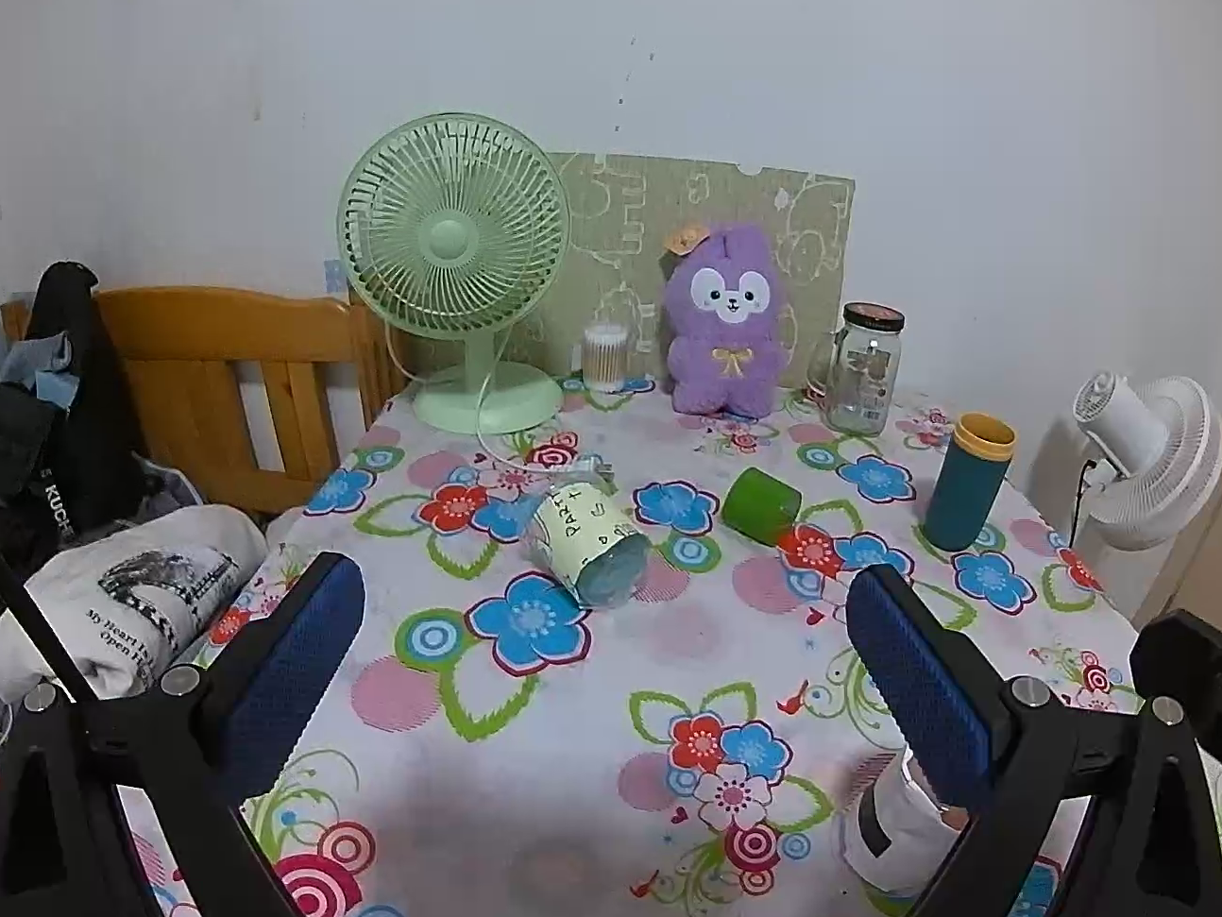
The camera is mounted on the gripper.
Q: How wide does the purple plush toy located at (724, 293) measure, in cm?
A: 12.0 centimetres
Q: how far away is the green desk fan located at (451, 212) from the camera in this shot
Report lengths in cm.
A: 46.9 centimetres
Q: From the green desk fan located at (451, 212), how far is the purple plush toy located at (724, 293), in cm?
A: 31.3 centimetres
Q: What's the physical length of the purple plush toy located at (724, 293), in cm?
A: 21.3 centimetres
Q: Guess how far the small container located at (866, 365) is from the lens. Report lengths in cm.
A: 58.2 centimetres
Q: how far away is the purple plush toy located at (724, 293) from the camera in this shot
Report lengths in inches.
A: 24.8 inches
